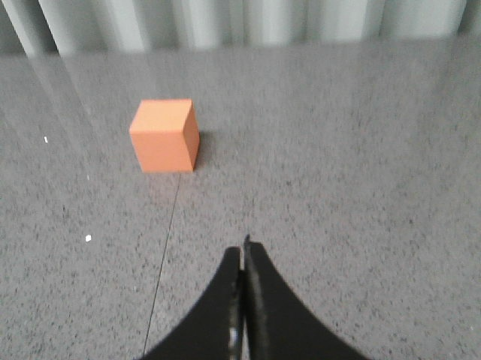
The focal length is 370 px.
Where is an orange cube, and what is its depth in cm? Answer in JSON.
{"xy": [164, 135], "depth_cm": 39.6}
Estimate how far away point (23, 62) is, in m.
0.68
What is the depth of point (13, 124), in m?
0.53
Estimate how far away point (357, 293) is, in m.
0.31
